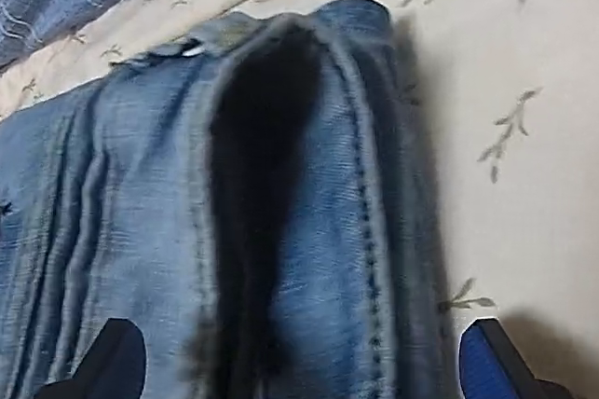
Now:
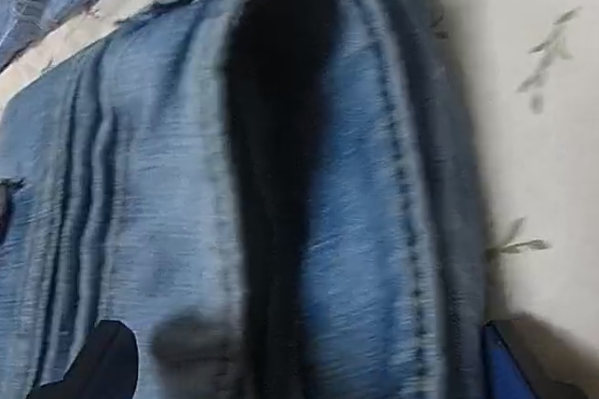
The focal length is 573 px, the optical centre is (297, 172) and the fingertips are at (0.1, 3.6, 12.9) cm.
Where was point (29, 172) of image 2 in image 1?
[16, 198]
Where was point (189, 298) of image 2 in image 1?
[167, 330]
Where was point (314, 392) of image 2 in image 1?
out of view
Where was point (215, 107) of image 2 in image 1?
[202, 162]
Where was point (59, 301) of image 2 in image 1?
[41, 323]
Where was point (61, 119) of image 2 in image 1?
[54, 153]
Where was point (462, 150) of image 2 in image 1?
[424, 213]
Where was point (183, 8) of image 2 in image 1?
[177, 64]
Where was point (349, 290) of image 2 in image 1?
[314, 333]
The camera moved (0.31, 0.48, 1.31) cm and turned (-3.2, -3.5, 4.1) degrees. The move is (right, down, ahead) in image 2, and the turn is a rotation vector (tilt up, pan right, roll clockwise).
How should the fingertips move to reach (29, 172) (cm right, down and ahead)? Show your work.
Match in image 1: (16, 198)
Lens distortion: too large to triangulate
Depth by eye ≈ 16.4 cm
Right of the camera ≈ -8.3 cm
Down from the camera ≈ 0.0 cm
From the fingertips = (right, down, depth) − fingertips = (-8.3, 0.0, 16.4) − (0.1, 3.6, 12.9) = (-8.4, -3.6, 3.5) cm
Between the fingers? no
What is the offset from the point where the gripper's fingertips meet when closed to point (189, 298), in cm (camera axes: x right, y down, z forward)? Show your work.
Match in image 1: (167, 330)
Lens distortion: too large to triangulate
Depth by eye ≈ 12.9 cm
Right of the camera = (x − centre x) × depth / focal length = (189 − 297) × 12.9 / 573 = -2.4 cm
Down from the camera = (y − centre y) × depth / focal length = (298 − 172) × 12.9 / 573 = 2.8 cm
From the fingertips = (right, down, depth) − fingertips = (-2.4, 2.8, 12.9) − (0.1, 3.6, 12.9) = (-2.5, -0.8, 0.0) cm
Between the fingers? maybe
